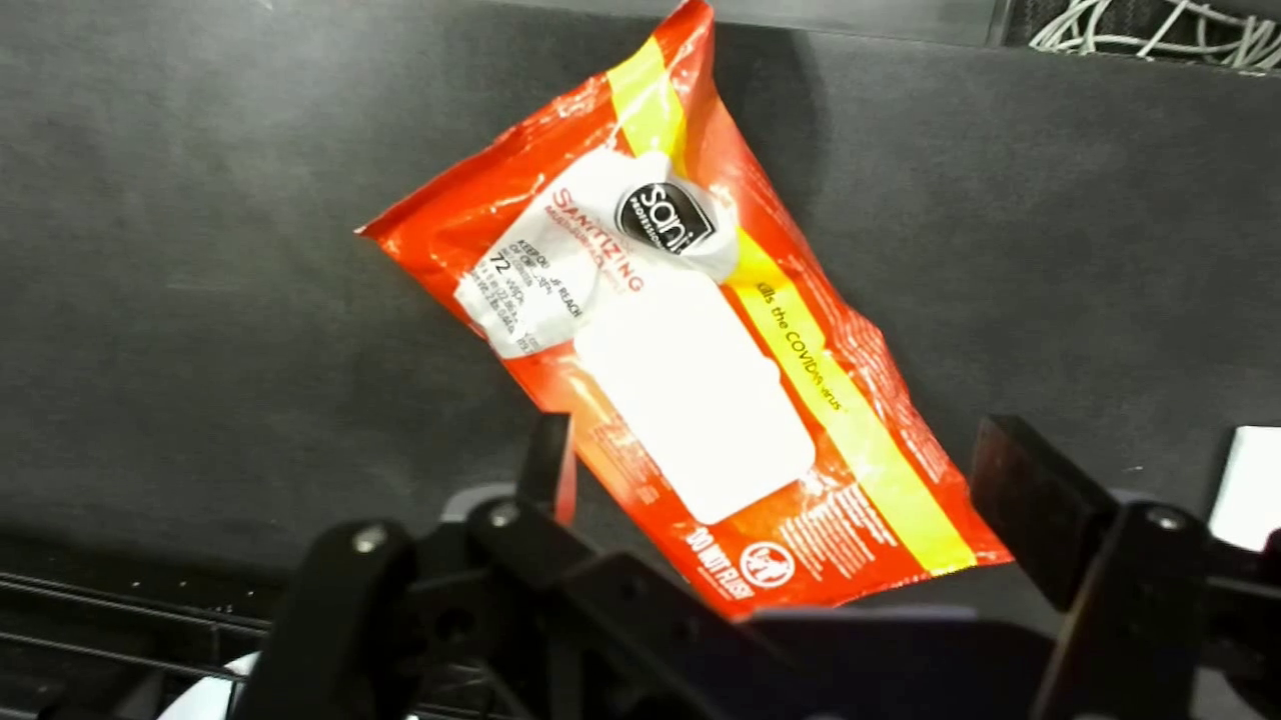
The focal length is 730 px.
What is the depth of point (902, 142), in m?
0.310
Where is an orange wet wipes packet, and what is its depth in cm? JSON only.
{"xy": [620, 439], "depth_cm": 32.3}
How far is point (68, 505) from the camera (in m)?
0.415
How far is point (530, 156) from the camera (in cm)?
27.7
